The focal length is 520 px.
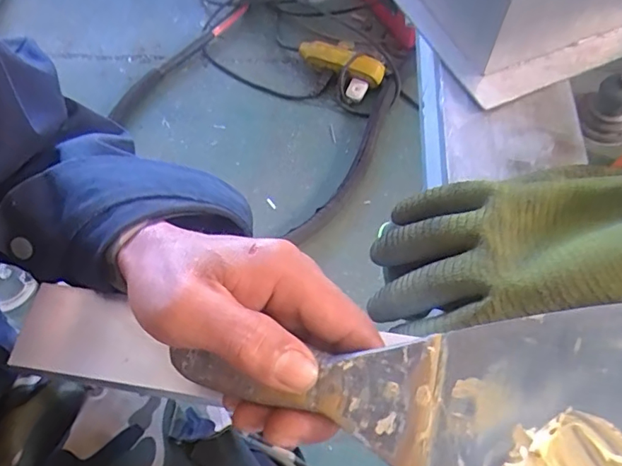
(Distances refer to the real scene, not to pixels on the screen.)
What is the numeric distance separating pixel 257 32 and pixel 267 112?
20.4cm

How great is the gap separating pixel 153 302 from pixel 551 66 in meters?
0.34

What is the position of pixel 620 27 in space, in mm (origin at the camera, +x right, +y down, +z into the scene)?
(240, -160, 401)

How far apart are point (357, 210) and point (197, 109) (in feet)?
1.22

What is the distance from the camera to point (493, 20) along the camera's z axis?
0.39 m

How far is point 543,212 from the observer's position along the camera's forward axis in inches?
11.62

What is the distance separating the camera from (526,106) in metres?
0.39

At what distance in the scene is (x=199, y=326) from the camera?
210 mm

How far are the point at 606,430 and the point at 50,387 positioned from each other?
16.48 inches

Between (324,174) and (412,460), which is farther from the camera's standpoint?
(324,174)

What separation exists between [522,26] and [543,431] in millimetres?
288

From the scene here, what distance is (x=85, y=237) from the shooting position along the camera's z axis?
0.900ft

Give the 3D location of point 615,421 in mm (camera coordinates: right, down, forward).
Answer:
(103, 64, 174)

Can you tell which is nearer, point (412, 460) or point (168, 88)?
point (412, 460)

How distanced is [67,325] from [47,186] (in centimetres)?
8.1

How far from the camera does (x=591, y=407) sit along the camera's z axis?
178 mm

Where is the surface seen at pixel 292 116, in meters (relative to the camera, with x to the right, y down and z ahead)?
(-0.032, -0.208, 0.917)

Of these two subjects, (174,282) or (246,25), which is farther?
(246,25)

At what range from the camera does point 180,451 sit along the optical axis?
428 mm

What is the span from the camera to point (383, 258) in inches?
13.58

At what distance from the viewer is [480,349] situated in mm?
197

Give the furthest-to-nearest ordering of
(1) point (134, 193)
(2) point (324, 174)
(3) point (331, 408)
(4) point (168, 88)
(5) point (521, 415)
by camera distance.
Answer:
(4) point (168, 88) > (2) point (324, 174) > (1) point (134, 193) > (3) point (331, 408) > (5) point (521, 415)

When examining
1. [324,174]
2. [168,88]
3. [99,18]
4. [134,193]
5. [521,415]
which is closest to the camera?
[521,415]
